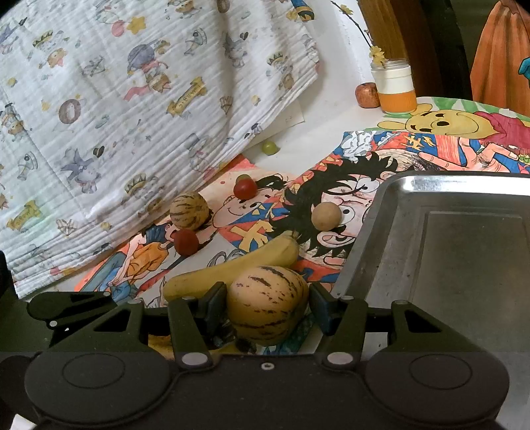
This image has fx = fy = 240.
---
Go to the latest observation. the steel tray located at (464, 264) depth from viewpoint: 136 mm
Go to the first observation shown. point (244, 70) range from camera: 350 mm
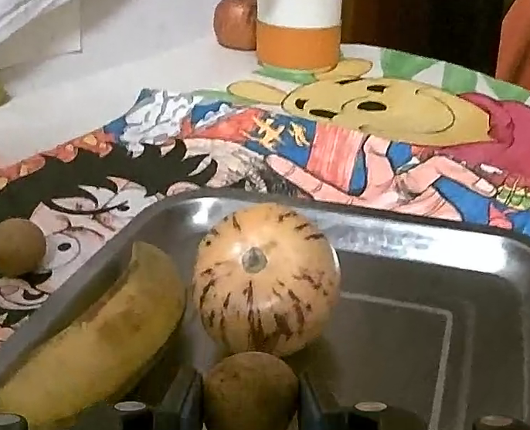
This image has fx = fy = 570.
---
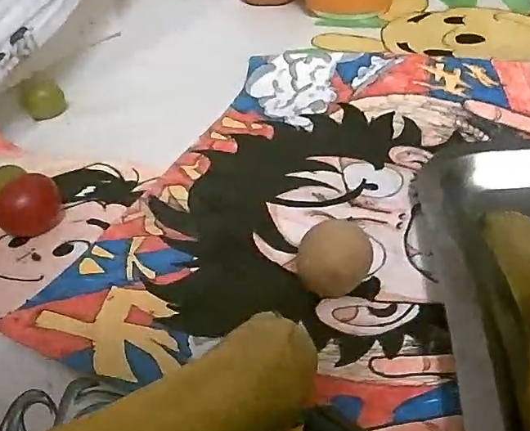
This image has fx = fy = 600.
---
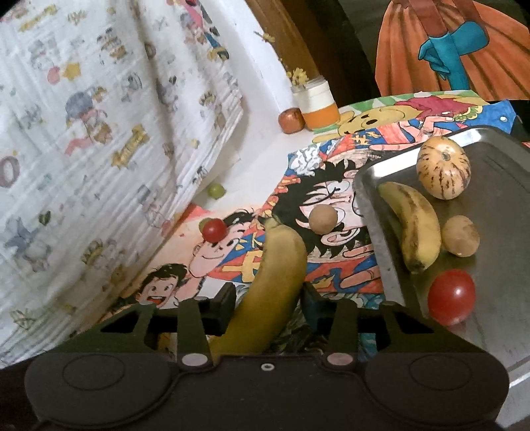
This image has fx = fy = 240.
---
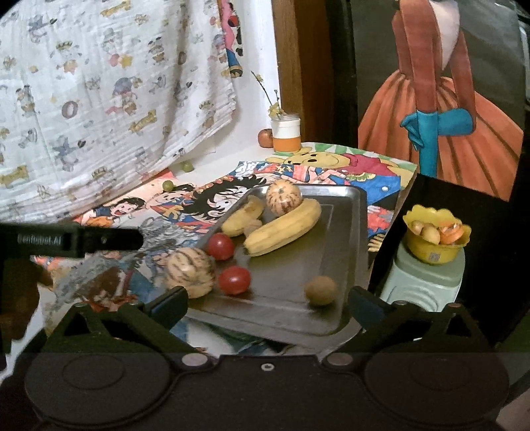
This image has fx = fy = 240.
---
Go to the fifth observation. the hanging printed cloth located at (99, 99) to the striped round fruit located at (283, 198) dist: 409 mm
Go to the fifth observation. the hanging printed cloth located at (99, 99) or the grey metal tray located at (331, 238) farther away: the hanging printed cloth
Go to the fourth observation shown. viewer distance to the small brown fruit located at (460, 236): 123 mm
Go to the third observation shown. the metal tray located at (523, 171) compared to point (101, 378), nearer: point (101, 378)
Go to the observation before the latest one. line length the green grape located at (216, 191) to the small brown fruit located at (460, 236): 369 mm
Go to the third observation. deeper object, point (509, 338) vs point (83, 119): point (83, 119)
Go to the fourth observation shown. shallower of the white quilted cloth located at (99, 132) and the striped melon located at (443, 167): the striped melon
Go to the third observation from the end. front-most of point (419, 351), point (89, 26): point (419, 351)
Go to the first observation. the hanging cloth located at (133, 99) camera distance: 266 mm
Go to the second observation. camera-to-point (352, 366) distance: 202 mm
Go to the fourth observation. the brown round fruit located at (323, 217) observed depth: 216 mm
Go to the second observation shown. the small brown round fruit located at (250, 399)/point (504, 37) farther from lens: point (504, 37)
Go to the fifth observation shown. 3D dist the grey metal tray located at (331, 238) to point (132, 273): 248 mm
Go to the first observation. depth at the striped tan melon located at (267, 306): 115 mm
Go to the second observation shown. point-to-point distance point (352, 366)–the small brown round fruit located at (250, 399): 86 mm
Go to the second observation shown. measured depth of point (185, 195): 294 mm
